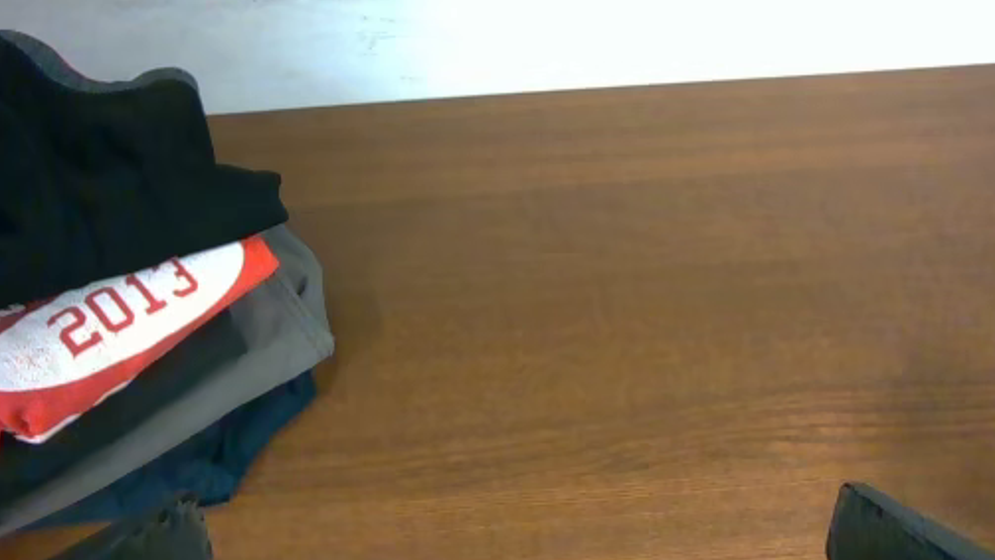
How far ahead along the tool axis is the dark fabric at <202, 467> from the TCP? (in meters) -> 0.236 meters
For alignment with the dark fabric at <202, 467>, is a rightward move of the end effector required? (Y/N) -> N
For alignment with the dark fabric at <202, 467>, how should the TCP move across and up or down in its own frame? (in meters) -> left 0.199 meters / down 0.198 meters
